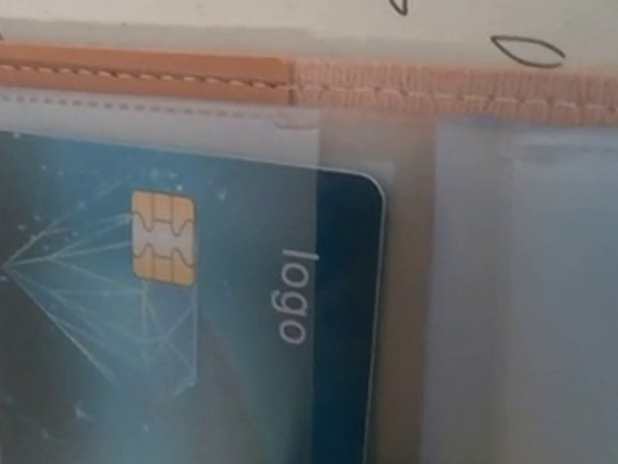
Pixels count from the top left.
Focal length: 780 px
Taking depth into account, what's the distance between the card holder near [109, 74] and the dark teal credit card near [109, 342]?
35 millimetres
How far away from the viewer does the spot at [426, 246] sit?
83 millimetres
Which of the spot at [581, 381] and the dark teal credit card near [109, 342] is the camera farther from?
The dark teal credit card near [109, 342]
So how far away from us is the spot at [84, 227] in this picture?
100 millimetres
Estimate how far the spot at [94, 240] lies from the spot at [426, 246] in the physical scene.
43 millimetres
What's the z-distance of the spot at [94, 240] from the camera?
99 millimetres
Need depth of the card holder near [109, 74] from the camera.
99 millimetres
